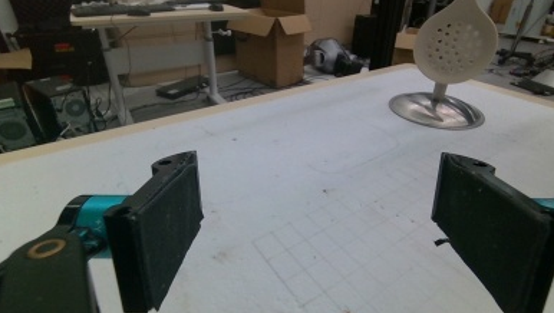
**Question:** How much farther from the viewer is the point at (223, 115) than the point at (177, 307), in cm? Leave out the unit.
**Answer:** 27.1

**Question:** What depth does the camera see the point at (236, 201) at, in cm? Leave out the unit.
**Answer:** 30.7

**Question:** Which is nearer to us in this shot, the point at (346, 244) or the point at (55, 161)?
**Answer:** point at (346, 244)

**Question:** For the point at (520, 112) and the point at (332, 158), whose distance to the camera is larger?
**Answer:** point at (520, 112)

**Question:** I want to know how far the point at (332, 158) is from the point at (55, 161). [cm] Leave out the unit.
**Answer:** 32.6

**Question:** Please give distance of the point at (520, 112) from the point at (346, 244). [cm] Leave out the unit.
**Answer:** 45.5

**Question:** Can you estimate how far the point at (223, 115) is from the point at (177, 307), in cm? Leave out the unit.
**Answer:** 31.7

